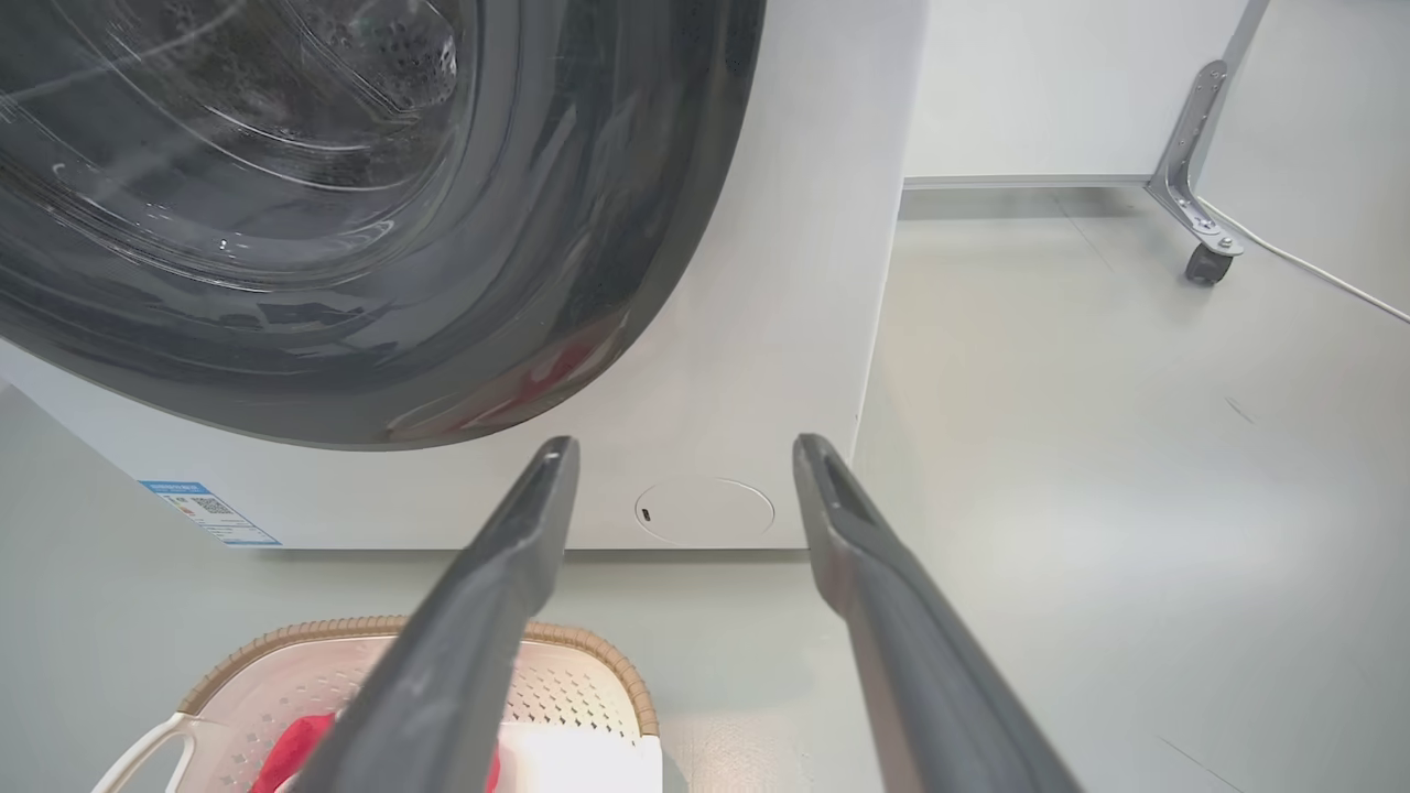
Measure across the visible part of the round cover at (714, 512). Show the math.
Real size ≈ 11.8 cm
Opposite edges: (635, 512), (773, 512)
Apparent size = 773 − 635 = 138 px
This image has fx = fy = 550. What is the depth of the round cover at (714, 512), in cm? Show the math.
Depth = focal length × real size ÷ apparent size = 550 × 11.8 ÷ 138 = 47.0 cm
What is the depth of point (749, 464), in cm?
41.7
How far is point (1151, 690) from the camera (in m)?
0.423
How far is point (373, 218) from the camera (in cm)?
29.8
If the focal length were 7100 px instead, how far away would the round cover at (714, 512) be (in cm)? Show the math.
Depth = focal length × real size ÷ apparent size = 7100 × 11.8 ÷ 138 = 607.1 cm
